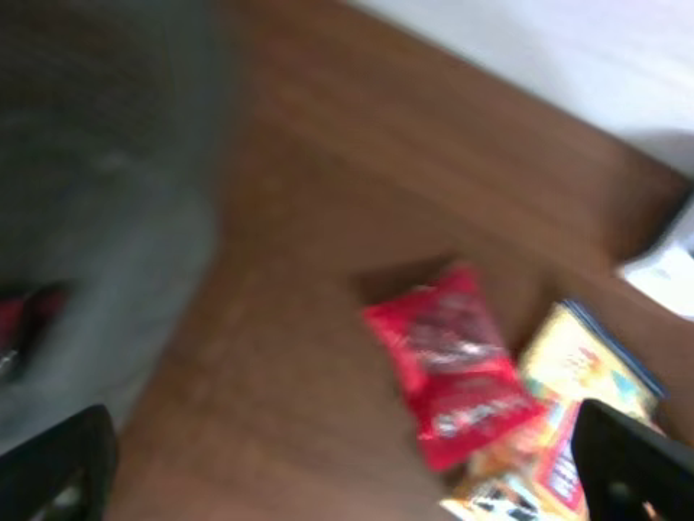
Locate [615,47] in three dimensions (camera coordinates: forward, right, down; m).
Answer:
(0.389, 0.225, -0.179)

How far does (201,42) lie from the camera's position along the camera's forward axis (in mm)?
456

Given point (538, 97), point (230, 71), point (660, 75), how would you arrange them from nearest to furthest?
point (660, 75) → point (230, 71) → point (538, 97)

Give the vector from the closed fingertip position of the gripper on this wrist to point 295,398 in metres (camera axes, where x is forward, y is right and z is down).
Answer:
(0.330, -0.046, 0.091)

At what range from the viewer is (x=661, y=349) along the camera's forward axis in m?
0.466

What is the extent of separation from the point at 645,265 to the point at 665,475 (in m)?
0.430

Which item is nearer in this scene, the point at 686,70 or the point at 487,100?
the point at 686,70

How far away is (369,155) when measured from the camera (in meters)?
0.461

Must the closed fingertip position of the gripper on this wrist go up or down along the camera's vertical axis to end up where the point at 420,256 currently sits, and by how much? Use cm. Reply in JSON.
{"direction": "up", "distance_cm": 3.7}

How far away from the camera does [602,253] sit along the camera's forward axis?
18.61 inches

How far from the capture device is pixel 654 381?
1.484 feet

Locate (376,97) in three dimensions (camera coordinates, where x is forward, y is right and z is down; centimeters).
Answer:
(46.9, 3.0, -16.2)

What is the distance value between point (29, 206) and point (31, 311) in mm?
88

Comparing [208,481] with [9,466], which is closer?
[9,466]

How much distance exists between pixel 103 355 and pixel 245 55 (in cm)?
30.5

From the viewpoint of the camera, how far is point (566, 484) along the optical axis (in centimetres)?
39.4

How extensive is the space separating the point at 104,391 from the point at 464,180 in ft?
1.230

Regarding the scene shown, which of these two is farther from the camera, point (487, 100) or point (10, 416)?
point (487, 100)

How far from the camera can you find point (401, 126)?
468 mm

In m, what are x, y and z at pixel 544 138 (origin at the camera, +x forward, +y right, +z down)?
(0.482, 0.203, -0.126)

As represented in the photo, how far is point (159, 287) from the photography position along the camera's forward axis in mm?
390

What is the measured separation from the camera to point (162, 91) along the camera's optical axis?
44.4 cm

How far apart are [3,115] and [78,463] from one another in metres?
0.418

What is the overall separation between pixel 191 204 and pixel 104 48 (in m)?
0.187

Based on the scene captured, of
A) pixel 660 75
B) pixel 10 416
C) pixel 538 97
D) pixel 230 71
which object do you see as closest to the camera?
pixel 10 416

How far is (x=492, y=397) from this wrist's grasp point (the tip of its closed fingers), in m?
0.346

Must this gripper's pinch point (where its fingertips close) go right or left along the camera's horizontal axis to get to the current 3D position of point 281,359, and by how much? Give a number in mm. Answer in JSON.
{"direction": "left", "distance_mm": 59}
